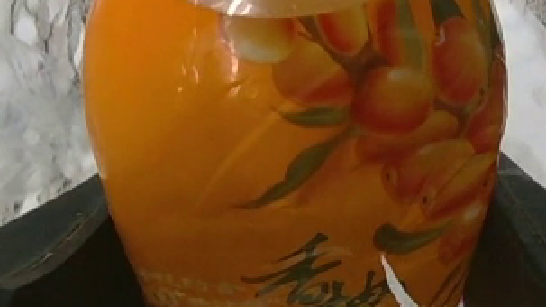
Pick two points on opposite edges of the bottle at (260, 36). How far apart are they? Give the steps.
Actual span ≈ 5.3 cm
Edge pixels: (87, 36), (500, 36)
Span in the image = 500 − 87 = 413 px
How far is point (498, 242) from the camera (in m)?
0.098
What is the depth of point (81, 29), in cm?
35.7
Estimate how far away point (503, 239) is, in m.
0.095
